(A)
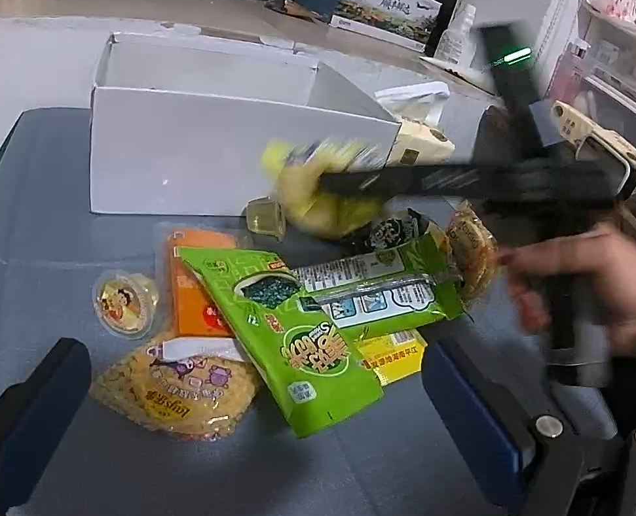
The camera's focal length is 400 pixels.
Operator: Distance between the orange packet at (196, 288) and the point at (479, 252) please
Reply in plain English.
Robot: The orange packet at (196, 288) and the point at (479, 252) are 243mm apart.
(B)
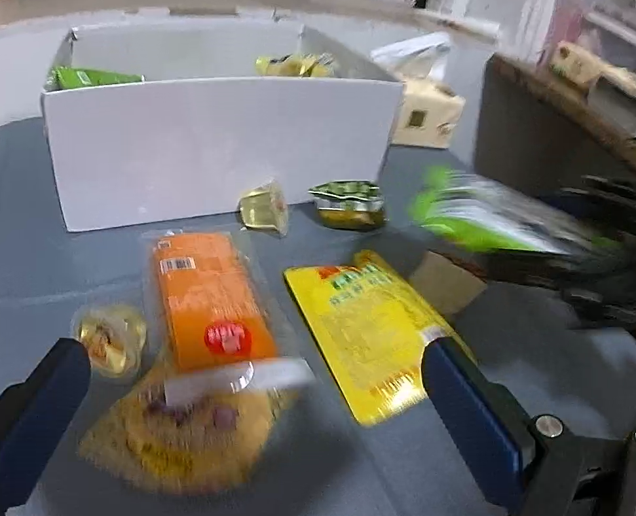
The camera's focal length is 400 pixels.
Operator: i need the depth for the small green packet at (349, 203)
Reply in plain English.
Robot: Looking through the camera, the small green packet at (349, 203) is about 326mm away.
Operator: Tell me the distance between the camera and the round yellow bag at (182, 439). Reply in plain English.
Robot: The camera is separated from the round yellow bag at (182, 439) by 174mm.
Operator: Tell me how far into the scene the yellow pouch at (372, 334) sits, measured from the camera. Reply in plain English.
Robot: The yellow pouch at (372, 334) is at a depth of 247mm.
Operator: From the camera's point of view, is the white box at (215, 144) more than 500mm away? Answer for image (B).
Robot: Nope
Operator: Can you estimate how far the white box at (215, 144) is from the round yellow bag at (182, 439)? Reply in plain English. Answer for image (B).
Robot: The round yellow bag at (182, 439) and the white box at (215, 144) sit about 201mm from each other.
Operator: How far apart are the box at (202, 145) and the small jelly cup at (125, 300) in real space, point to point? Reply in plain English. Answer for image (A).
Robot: Going straight from the box at (202, 145) to the small jelly cup at (125, 300) covers 144mm.
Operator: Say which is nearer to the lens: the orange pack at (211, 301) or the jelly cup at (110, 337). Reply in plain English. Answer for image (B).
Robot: Checking the orange pack at (211, 301) against the jelly cup at (110, 337), the one with less depth is the jelly cup.
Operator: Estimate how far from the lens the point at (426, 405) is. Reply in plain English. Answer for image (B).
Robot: The point at (426, 405) sits 241mm from the camera.
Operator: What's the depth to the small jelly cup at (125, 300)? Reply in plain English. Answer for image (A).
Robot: In camera coordinates, the small jelly cup at (125, 300) has a depth of 239mm.
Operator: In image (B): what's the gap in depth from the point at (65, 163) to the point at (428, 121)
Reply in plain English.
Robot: Behind the point at (65, 163), at a greater camera distance, sits the point at (428, 121), by 242mm.
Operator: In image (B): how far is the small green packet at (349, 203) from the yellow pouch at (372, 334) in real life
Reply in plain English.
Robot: Taking depth into account, the yellow pouch at (372, 334) and the small green packet at (349, 203) are 121mm apart.
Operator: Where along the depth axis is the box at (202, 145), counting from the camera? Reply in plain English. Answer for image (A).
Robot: The distance from the camera to the box at (202, 145) comes out to 311mm.
